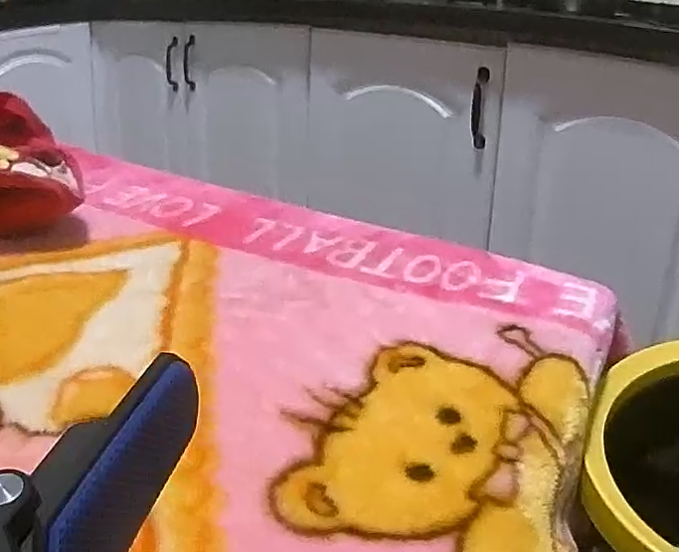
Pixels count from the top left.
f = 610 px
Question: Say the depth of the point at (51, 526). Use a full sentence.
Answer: From where the picture was taken, the point at (51, 526) is about 73 mm away.

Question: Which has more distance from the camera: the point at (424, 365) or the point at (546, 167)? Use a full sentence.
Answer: Looking at the point at (546, 167) and the point at (424, 365), the one further back is the point at (546, 167).

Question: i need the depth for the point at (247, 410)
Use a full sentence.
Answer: Looking through the camera, the point at (247, 410) is about 308 mm away.

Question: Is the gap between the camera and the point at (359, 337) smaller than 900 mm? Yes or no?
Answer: Yes

